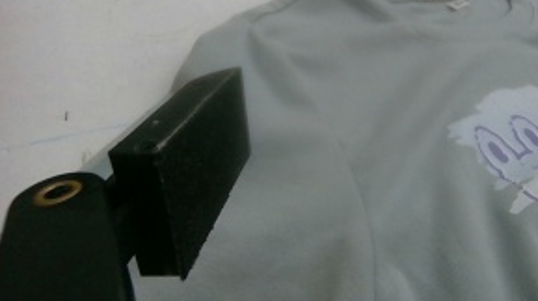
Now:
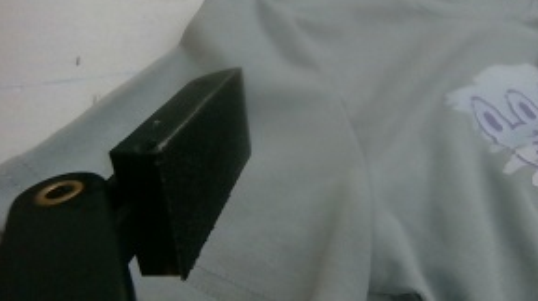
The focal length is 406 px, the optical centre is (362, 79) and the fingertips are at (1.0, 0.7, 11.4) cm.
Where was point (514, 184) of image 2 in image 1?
[522, 225]
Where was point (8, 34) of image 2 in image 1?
out of view
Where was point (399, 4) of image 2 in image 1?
[395, 30]
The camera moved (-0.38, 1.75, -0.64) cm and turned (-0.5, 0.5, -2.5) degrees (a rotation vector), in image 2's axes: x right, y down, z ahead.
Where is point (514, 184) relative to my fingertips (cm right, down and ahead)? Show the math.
Same point in image 1: (522, 225)
Lens distortion: small
With the camera's turn undone = (522, 225) rotated by (0.5, -0.5, 2.5) degrees = (511, 227)
Shift in y = 227 - 184 = 43 px
Pixels from centre = 227 - 79 = 148 px
Depth = (focal length * move down - pixels from centre * move ahead) / shift = (406 * 1.75 - 148 * (-0.64)) / 43 = (710.5 - (-94.72)) / 43 = 805.22 / 43 = 18.7 cm
Right of the camera = (x - centre x) * depth / focal length = (514 - 362) * 18.7 / 406 = 7.0 cm
Down from the camera = (y - centre y) * depth / focal length = (184 - 79) * 18.7 / 406 = 4.8 cm
Offset = (right, down, depth) - fingertips = (7.0, 4.8, 18.7) - (1.0, 0.7, 11.4) = (6.0, 4.1, 7.3) cm
Would the fingertips close on that exact spot? no
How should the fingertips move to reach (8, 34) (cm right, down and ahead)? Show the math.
Same point in image 1: out of view, so can't triangulate
Depth ~ 18.4 cm
Right of the camera ~ -16.2 cm
Down from the camera ~ -2.1 cm
Offset = (right, down, depth) - fingertips = (-16.2, -2.1, 18.4) - (1.0, 0.7, 11.4) = (-17.2, -2.8, 7.0) cm
Would the fingertips close on that exact spot? no
